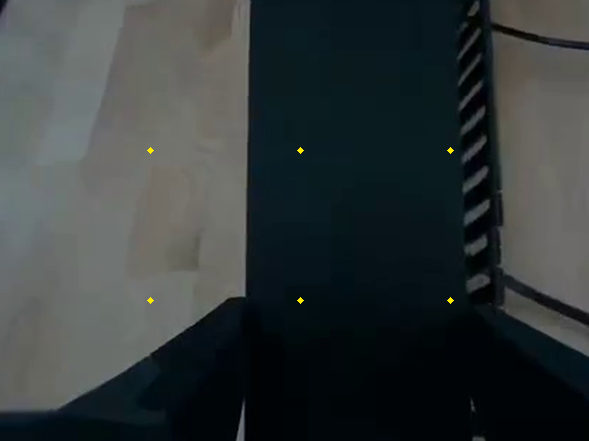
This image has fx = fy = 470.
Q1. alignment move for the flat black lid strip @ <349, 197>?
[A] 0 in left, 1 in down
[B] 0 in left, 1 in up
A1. [B]

